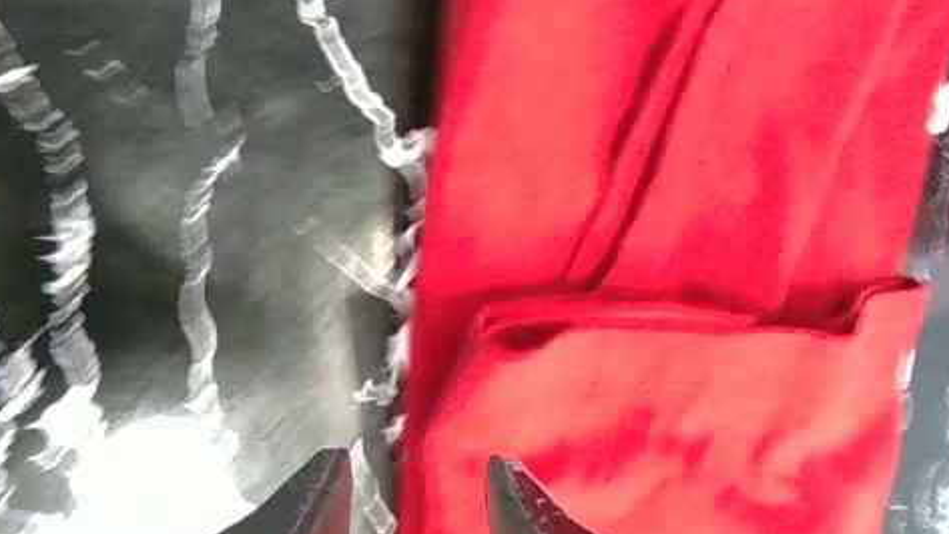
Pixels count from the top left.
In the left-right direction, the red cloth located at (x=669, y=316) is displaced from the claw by 70 millimetres right.
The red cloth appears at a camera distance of 221 millimetres.
